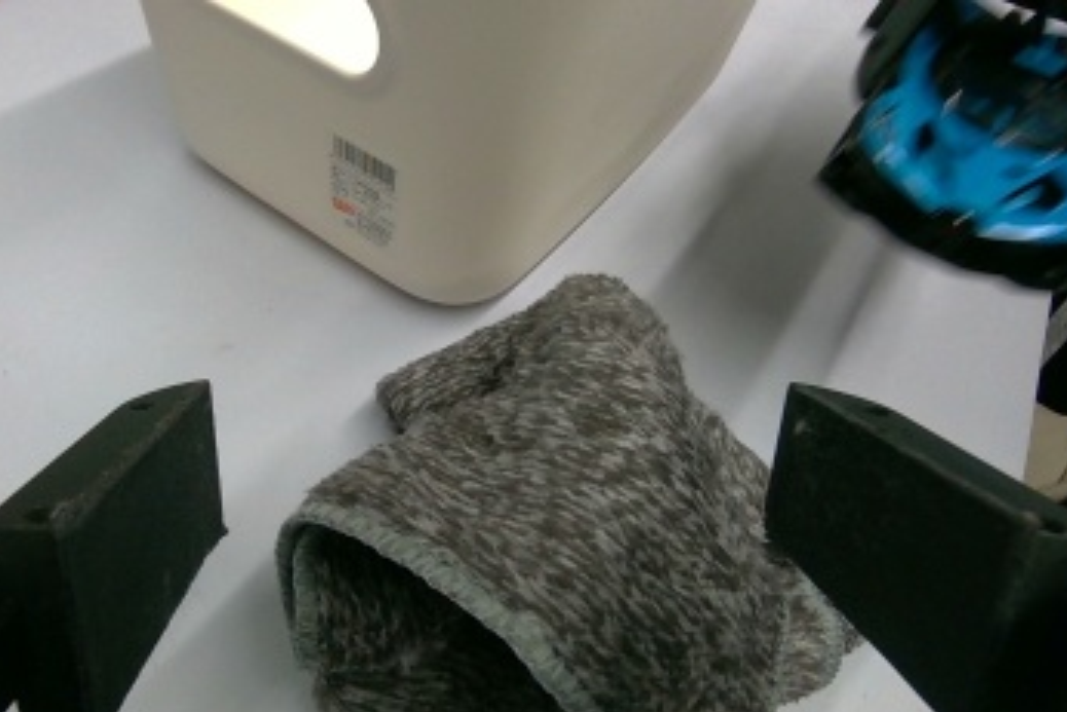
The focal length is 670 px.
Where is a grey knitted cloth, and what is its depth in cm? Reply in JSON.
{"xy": [541, 590], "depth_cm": 11.2}
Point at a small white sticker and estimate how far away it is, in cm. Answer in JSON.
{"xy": [365, 177], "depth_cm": 21.4}
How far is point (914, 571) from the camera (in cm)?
7.1
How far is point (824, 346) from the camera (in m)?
0.266
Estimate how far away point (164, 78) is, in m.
0.252
